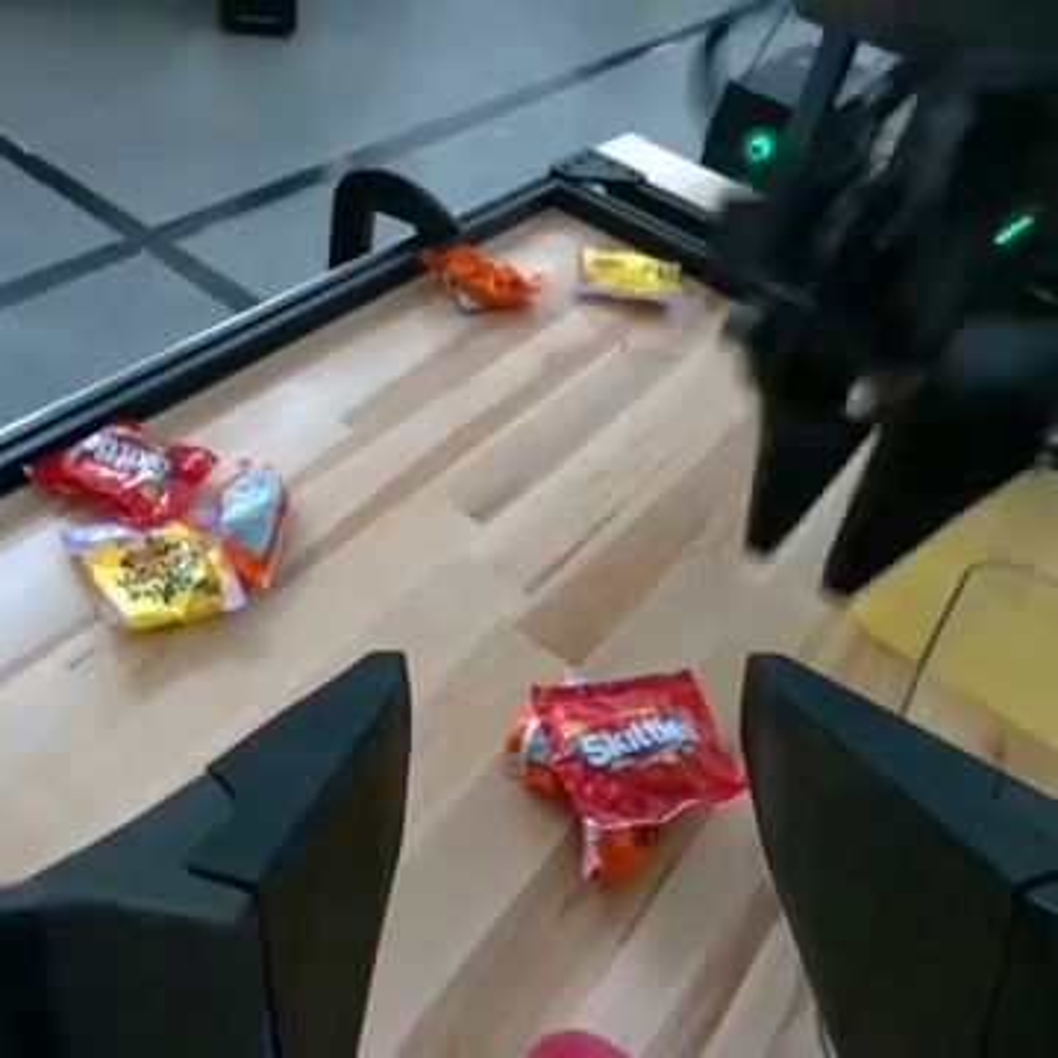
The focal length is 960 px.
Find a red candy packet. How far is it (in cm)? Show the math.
Position in the image: (130, 474)
Opposite edges: (106, 510), (136, 424)
Size in pixels = √((136 - 106)² + (510 - 424)²) = 91 px
Physical size ≈ 4.7 cm
Depth = focal length × physical size / size in pixels = 960 × 4.7 / 91 = 49.6 cm
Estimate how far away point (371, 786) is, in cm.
8.3
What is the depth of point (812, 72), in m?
1.669
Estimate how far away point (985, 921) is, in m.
0.063
